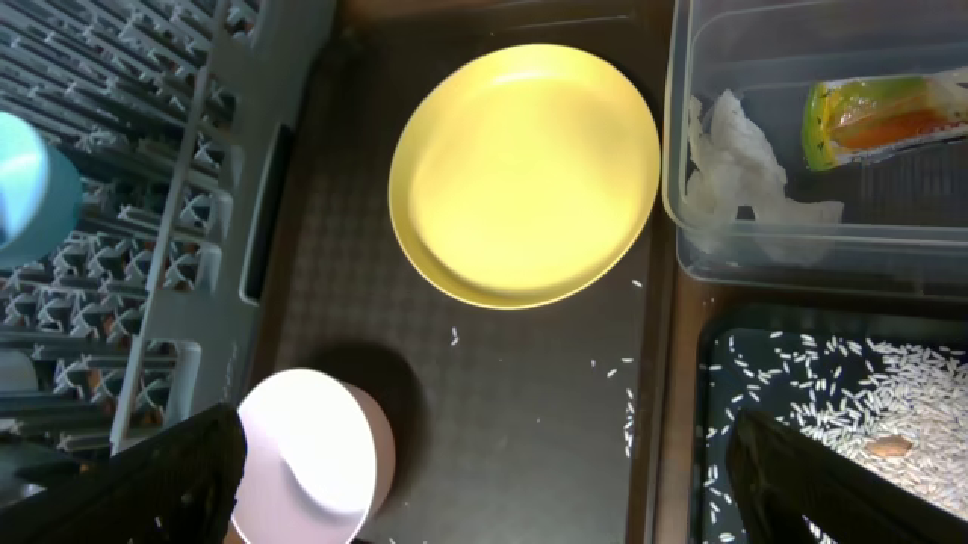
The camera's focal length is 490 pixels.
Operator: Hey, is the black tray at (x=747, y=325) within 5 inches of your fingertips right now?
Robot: No.
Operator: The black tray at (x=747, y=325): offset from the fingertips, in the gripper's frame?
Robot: In gripper coordinates, the offset from the fingertips to the black tray at (x=747, y=325) is 15.0 centimeters right, 7.2 centimeters down and 16.7 centimeters forward.
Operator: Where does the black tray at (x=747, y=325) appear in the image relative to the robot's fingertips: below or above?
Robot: The black tray at (x=747, y=325) appears above the robot's fingertips in the image.
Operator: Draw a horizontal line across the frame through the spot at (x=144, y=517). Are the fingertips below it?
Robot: No.
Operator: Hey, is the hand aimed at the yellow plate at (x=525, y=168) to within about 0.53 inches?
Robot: No.
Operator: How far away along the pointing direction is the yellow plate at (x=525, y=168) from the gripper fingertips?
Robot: To be level with the yellow plate at (x=525, y=168), the gripper must still advance 26.9 centimeters.
